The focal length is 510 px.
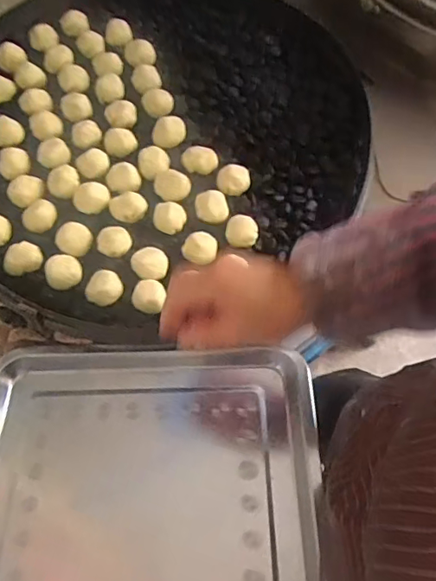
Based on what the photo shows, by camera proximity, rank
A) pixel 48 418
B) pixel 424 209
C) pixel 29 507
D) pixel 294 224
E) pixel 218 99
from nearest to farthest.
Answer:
pixel 424 209 → pixel 29 507 → pixel 48 418 → pixel 294 224 → pixel 218 99

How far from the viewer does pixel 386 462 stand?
14.14 inches

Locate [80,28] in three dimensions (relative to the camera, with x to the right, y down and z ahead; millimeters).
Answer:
(-191, -364, 700)

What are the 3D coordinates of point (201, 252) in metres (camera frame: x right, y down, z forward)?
(-0.019, -0.043, 0.566)

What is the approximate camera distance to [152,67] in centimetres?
65.9

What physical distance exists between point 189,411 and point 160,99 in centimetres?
38.8

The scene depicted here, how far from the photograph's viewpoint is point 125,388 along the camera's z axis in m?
0.539

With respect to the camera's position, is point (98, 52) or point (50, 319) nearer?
point (50, 319)

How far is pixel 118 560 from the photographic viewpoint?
1.475 ft

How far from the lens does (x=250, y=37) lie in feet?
2.325

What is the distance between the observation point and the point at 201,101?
67.4 centimetres

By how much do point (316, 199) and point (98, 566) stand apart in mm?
455

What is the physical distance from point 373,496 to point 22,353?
38.7cm

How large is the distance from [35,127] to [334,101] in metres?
0.383

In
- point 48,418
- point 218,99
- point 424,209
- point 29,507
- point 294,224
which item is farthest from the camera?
point 218,99

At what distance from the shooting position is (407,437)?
0.366 meters

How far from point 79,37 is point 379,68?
427 mm

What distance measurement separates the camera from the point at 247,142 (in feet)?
2.130

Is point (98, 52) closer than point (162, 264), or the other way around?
point (162, 264)

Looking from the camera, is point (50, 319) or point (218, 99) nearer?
point (50, 319)

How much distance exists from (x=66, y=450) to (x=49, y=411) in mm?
50

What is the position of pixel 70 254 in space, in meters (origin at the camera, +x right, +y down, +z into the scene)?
(-0.166, -0.040, 0.568)

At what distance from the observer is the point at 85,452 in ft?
1.637
